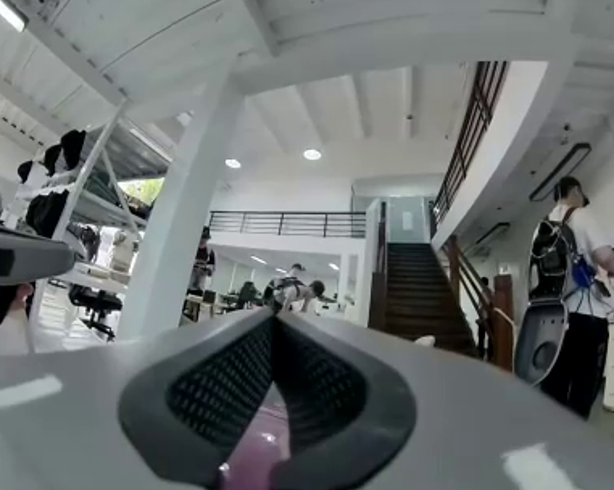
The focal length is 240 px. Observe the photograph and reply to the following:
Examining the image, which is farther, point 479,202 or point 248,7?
point 479,202

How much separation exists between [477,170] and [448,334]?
2.161m

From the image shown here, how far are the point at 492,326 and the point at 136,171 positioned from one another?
12.391 feet

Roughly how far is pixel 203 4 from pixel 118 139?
112.2 centimetres

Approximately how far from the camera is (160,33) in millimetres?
1230

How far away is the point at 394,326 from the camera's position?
11.200 ft

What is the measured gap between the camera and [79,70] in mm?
1363

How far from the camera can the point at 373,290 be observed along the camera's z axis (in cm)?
269.1

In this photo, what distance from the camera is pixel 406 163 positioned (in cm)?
520.9

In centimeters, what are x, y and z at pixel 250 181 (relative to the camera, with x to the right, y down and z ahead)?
(-158.0, -176.5, 648.8)

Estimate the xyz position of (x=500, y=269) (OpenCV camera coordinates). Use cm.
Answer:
(345.1, 58.5, 387.1)

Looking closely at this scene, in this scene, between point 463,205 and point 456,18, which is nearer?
point 456,18

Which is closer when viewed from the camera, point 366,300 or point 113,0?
point 113,0

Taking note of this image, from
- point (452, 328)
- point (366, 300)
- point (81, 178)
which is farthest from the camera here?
point (452, 328)

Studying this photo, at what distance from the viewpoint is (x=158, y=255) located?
3.669 feet

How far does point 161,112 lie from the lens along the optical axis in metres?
1.850

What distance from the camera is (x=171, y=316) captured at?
1211 mm

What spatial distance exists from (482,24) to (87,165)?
2.369m

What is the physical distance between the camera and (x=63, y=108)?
6.706 ft

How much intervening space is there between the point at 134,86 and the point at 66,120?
1.882 meters

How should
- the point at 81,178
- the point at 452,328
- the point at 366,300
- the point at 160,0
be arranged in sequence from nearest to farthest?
the point at 81,178, the point at 160,0, the point at 366,300, the point at 452,328

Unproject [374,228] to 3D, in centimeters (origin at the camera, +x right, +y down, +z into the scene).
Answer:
(82.4, -19.1, 293.0)

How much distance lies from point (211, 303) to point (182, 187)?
149.6cm
